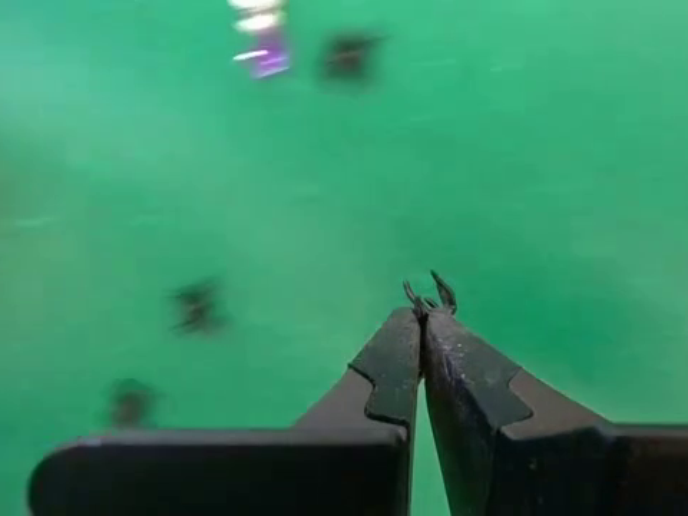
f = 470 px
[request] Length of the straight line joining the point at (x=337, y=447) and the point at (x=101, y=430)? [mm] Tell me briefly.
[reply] approx 277 mm
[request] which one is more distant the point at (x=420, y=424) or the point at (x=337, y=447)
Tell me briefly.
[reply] I think the point at (x=420, y=424).
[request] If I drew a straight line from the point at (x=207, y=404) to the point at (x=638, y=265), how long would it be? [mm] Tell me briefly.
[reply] Roughly 207 mm.
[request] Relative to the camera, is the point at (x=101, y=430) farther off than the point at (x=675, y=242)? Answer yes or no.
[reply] Yes.
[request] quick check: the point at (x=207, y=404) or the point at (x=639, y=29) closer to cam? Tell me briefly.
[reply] The point at (x=639, y=29) sits closer.
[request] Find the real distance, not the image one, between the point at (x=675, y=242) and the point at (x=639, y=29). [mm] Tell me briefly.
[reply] Looks like 84 mm.
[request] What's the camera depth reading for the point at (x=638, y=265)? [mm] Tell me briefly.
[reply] Roughly 168 mm from the viewpoint.
